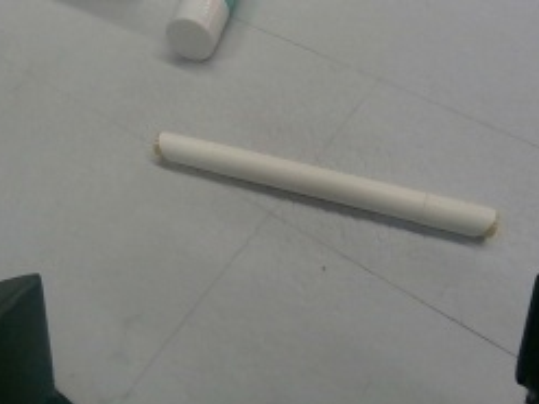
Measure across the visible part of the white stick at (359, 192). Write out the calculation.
Actual size ≈ 14.6 cm
Edges: (159, 142), (495, 226)
Size in the image = √((495 - 159)² + (226 - 142)²) = 346 px
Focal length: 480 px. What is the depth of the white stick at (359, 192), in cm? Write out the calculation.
Depth = focal length · actual size / size in the image = 480 · 14.6 / 346 = 20.3 cm
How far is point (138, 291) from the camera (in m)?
0.198
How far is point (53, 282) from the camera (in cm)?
20.4
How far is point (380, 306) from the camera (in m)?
0.184
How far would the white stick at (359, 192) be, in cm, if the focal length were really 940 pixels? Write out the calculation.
Depth = focal length · actual size / size in the image = 940 · 14.6 / 346 = 39.7 cm
